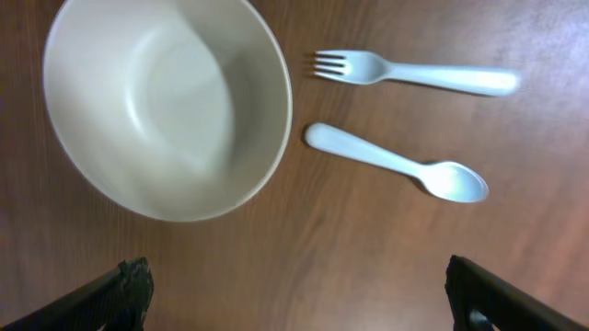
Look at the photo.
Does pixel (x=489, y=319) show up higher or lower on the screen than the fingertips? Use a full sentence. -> In the image, pixel (x=489, y=319) appears lower than the fingertips.
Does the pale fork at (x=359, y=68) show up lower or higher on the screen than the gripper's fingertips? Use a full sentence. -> The pale fork at (x=359, y=68) is higher in the picture.
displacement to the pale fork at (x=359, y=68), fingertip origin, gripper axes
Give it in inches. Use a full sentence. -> The TCP reaches the pale fork after a tool-frame translation of 2.1 in right, 1.7 in up and 7.0 in forward.
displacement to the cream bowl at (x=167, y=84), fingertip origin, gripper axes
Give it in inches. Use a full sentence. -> The TCP reaches the cream bowl after a tool-frame translation of 4.3 in left, 1.1 in up and 7.5 in forward.
